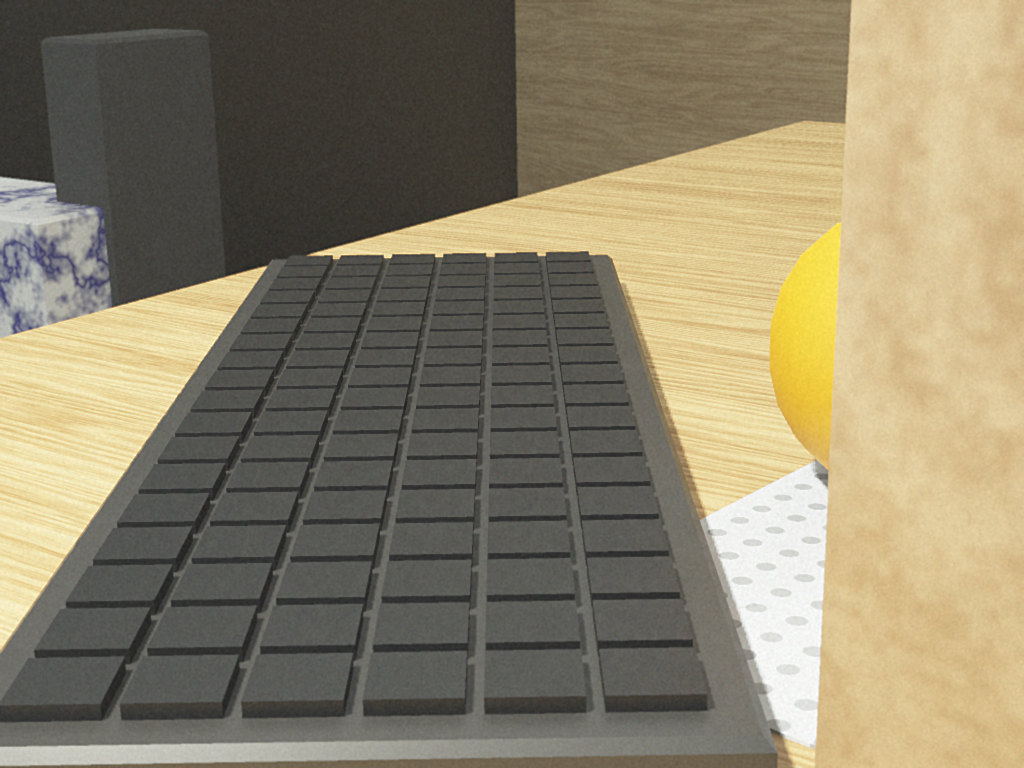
how far between the spot at pixel (896, 505) and the spot at pixel (659, 465)
Report lengths in cm.
14.7 centimeters
Distance, the keyboard at pixel (396, 546) to the spot at pixel (85, 518) in cm?
10.0 centimeters
How far is the spot at pixel (945, 529) from the spot at pixel (177, 139) in cm?
130.4 centimeters
Which lies at a shorter distance from the camera: the spot at pixel (896, 505) or the keyboard at pixel (396, 546)?
the spot at pixel (896, 505)
How far would I have to move to get from the spot at pixel (885, 253) to the spot at pixel (671, 756) in a straight line in cm?
8.5 centimeters
Say the depth of the spot at pixel (659, 465). Report lengths in cm.
34.5 centimeters
which is deeper the spot at pixel (177, 139) or the spot at pixel (945, 529)
the spot at pixel (177, 139)
